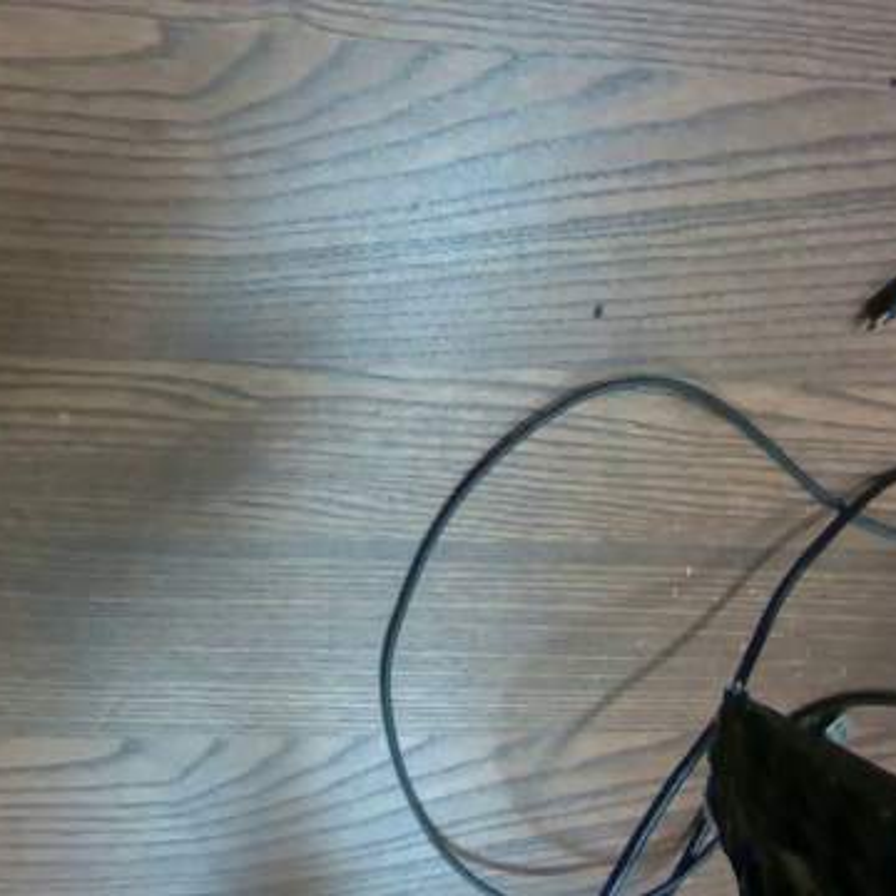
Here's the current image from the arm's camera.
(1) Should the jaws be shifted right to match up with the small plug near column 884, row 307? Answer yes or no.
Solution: yes
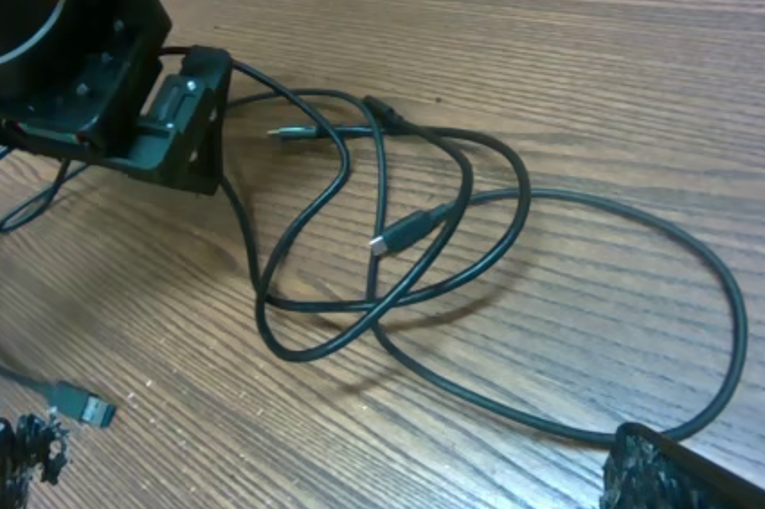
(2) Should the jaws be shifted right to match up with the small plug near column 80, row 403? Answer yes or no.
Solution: no
